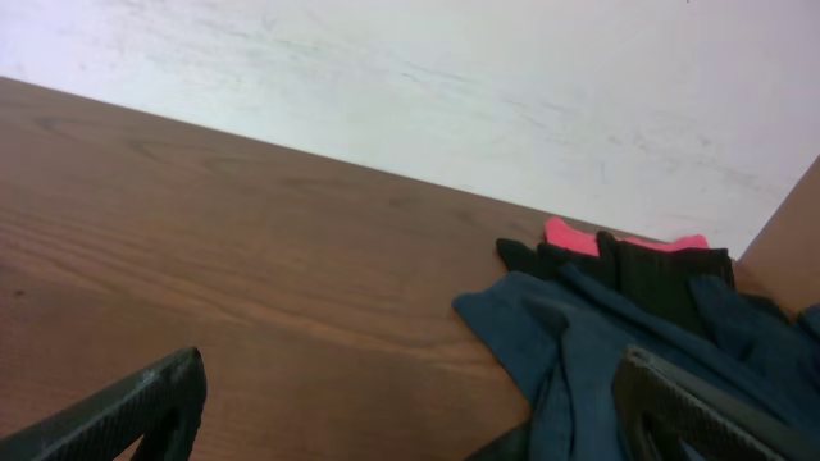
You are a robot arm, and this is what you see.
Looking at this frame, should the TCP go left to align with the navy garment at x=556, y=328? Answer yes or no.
no
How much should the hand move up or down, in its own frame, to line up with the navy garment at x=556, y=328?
Go 5.8 in down.
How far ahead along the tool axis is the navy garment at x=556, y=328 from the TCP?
8.1 in along the approach axis.
